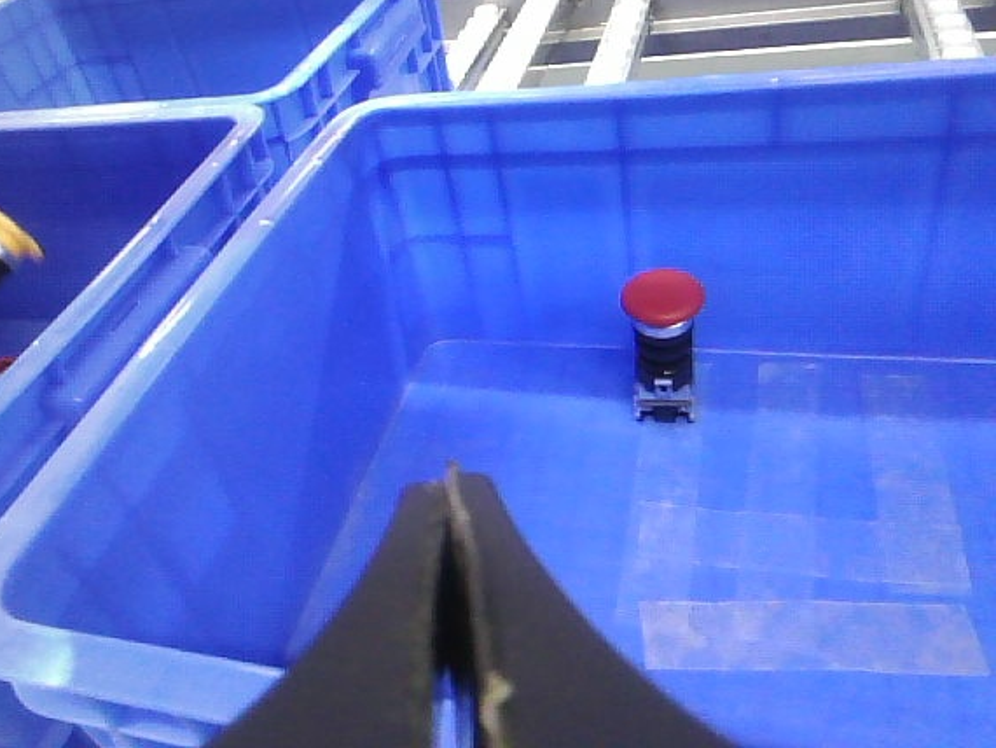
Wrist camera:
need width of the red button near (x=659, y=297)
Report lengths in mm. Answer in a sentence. To fit around the red button near (x=659, y=297), the fingers should spread 39 mm.
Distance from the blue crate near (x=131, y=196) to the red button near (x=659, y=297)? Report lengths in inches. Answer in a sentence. The distance from the red button near (x=659, y=297) to the blue crate near (x=131, y=196) is 12.9 in.
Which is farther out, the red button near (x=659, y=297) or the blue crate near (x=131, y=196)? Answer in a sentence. Given the red button near (x=659, y=297) and the blue crate near (x=131, y=196), the farther one from the lens is the blue crate.
